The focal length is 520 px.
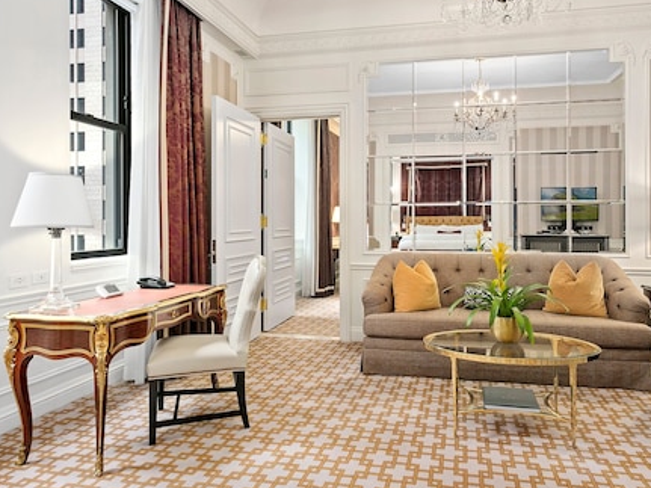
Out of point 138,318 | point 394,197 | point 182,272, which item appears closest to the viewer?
point 138,318

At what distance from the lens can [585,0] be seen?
14.9ft

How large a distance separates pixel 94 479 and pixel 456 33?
15.1ft

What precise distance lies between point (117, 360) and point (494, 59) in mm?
4284

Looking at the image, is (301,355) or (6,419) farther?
(301,355)

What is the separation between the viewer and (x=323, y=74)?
5440 mm

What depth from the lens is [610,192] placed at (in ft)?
15.2

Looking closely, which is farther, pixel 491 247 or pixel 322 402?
pixel 491 247

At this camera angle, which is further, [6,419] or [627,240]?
[627,240]

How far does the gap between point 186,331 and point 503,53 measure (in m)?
3.82

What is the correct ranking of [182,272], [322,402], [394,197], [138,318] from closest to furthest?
[138,318] < [322,402] < [182,272] < [394,197]

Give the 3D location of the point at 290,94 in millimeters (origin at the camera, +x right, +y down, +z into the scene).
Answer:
(-360, -1600, 5572)

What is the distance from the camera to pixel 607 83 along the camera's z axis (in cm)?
461

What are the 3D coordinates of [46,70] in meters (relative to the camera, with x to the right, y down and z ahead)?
(-1.76, -1.11, 3.45)

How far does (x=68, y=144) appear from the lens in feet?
12.0

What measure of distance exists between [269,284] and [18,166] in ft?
10.2

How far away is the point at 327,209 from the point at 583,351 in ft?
19.7

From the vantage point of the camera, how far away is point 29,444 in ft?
9.27

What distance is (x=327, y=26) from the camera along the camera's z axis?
5.35 meters

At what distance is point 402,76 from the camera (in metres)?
5.25

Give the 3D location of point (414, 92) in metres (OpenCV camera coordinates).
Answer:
(0.92, -1.55, 5.24)

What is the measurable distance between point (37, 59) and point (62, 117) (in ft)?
1.24

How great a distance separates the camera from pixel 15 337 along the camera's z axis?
2.77 m
